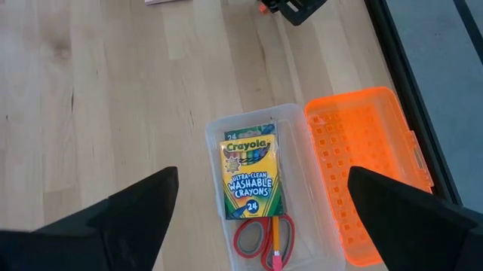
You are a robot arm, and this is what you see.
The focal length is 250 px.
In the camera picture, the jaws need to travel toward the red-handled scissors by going down.
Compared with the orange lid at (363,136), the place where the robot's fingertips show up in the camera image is lower.
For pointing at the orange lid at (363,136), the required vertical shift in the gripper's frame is down.
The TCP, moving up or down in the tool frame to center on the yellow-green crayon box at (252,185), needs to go 10.3 centimeters down.
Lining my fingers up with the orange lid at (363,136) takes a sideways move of 16.9 centimeters right.
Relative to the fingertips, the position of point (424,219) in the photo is lower.
